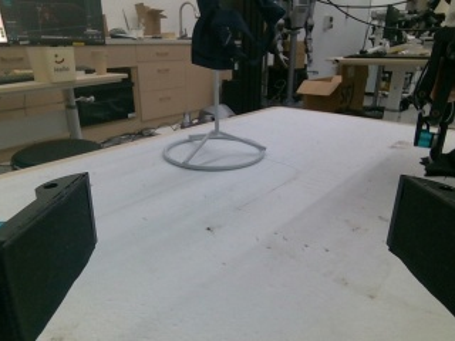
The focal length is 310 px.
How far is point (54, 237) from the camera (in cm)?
7.4
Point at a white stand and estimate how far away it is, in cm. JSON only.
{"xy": [206, 166], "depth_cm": 36.1}
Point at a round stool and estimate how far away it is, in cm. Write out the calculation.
Location: (46, 152)
Opposite edges: (11, 160), (90, 140)
Size in pixels = sqrt((90 - 11)^2 + (160 - 140)^2) = 81 px
True size ≈ 29.2 cm
Distance from the camera = focal length * true size / size in pixels = 310 * 29.2 / 81 = 111.8 cm
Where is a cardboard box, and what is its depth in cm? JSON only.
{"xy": [333, 94], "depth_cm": 220.1}
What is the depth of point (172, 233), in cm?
23.9
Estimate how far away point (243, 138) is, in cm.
46.0
